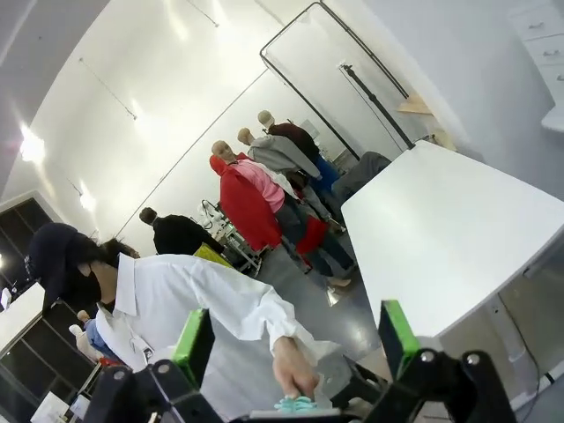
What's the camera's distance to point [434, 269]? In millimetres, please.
801 mm
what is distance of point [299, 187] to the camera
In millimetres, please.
3337 mm
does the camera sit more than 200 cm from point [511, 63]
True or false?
false
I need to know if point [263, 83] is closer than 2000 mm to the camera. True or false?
false
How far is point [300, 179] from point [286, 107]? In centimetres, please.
170.2 cm
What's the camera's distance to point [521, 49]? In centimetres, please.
96.4 cm
